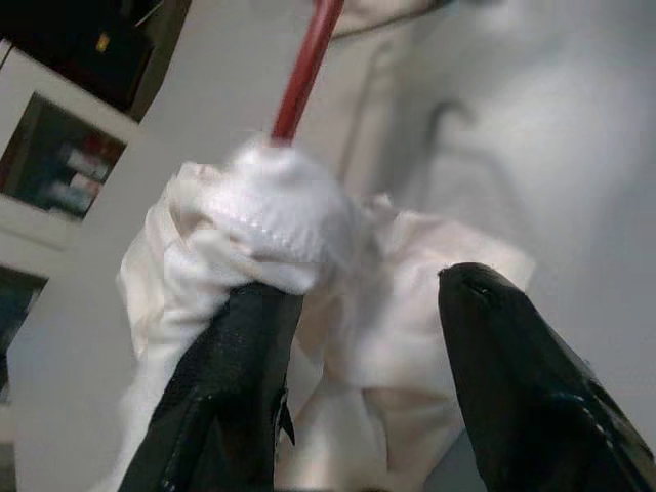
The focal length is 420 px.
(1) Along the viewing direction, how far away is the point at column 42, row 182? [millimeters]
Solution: The point at column 42, row 182 appears at a camera distance of 893 mm.
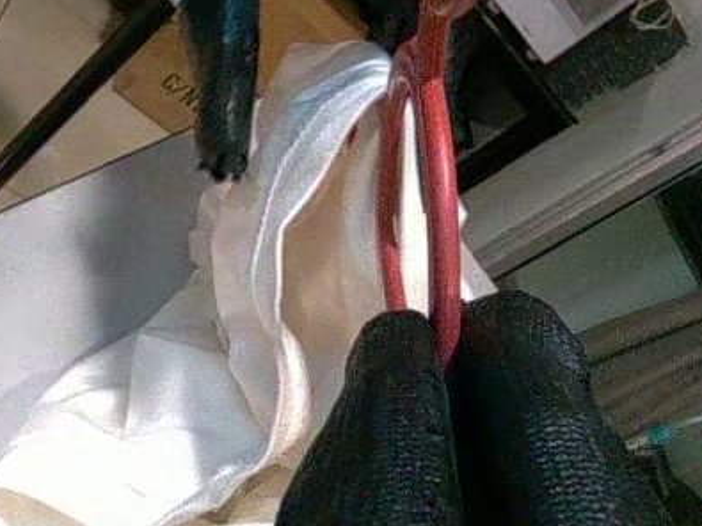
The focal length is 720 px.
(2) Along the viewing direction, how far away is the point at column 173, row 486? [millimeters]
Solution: The point at column 173, row 486 appears at a camera distance of 230 mm.
